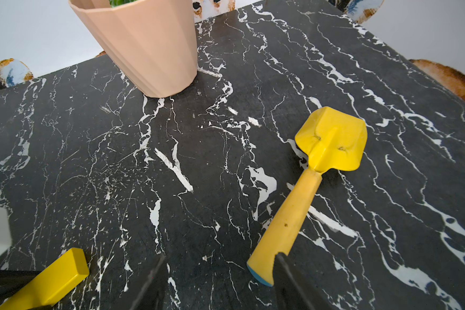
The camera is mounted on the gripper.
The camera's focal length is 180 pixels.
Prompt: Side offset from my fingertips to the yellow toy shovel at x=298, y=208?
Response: 6.7 centimetres to the right

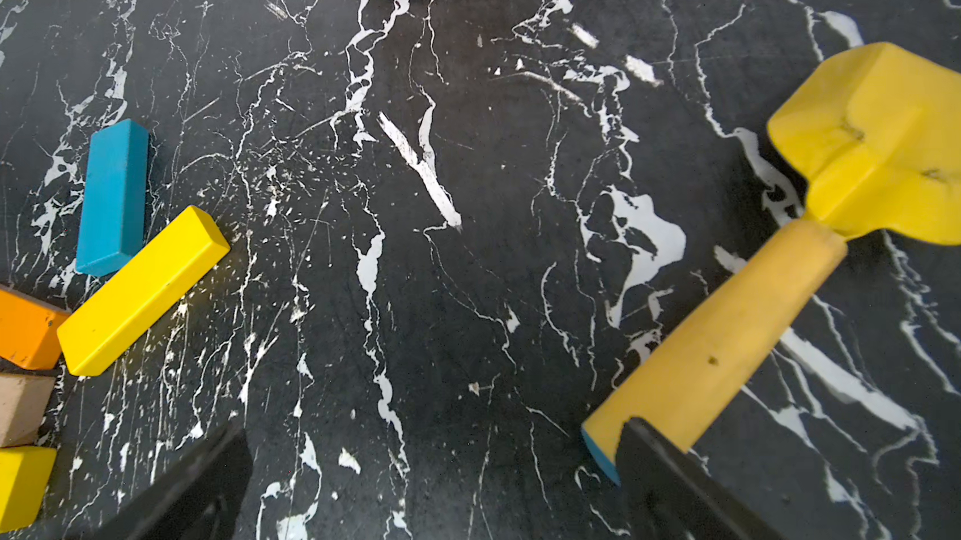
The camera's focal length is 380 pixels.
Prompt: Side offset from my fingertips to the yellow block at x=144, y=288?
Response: 14.9 centimetres to the left

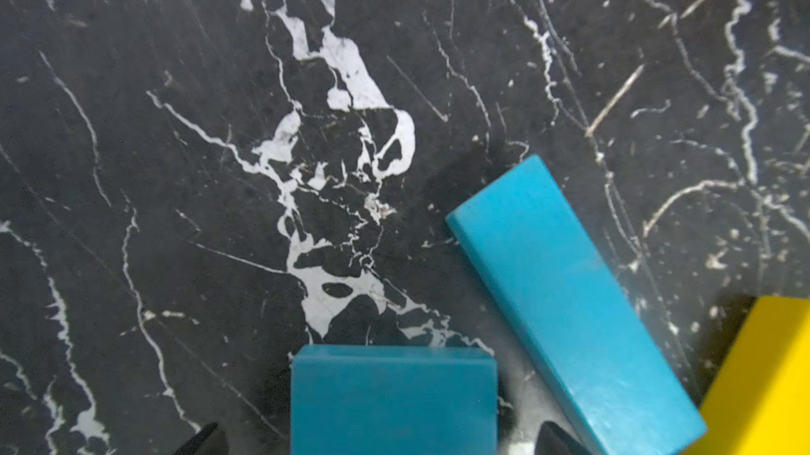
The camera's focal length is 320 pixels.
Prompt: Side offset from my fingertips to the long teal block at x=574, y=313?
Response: 5.3 centimetres to the right

